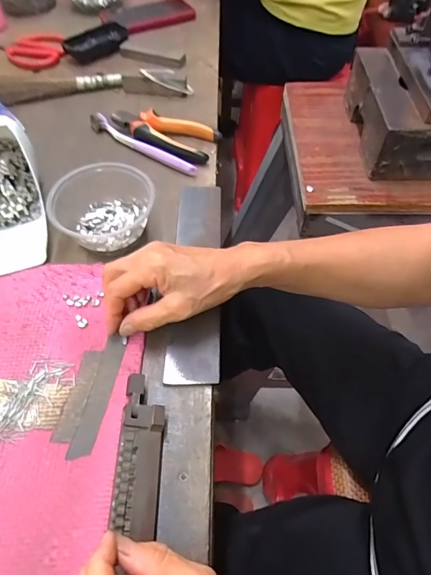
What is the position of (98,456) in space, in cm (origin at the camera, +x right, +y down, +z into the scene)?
(-9.1, 13.3, 30.4)

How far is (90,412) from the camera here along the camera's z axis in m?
0.321

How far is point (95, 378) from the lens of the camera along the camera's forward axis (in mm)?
337

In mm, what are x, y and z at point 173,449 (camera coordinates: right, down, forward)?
(-34, 132, 315)

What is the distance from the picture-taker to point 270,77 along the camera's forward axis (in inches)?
41.07

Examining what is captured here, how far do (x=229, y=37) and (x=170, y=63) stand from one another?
0.419 meters

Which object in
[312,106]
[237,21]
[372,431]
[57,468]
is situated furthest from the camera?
[237,21]

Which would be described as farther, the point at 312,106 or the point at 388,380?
the point at 312,106

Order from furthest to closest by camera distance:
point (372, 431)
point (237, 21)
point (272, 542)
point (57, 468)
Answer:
point (237, 21), point (372, 431), point (272, 542), point (57, 468)

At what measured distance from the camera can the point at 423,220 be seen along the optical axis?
0.533m

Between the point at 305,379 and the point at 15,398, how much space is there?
37.4 cm

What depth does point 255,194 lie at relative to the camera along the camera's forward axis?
2.901 ft

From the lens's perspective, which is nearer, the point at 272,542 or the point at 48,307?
the point at 48,307

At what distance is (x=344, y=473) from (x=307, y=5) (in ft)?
3.248

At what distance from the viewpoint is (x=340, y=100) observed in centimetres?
64.9

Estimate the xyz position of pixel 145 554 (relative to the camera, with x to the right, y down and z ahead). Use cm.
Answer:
(-4.2, 16.1, 23.3)

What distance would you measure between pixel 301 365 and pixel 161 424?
286 millimetres

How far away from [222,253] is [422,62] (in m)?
0.449

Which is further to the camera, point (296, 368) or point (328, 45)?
point (328, 45)

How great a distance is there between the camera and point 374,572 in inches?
15.00

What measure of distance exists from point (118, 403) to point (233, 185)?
1.243 metres

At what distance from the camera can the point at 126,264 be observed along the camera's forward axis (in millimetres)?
342

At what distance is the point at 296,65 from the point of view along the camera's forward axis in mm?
1006
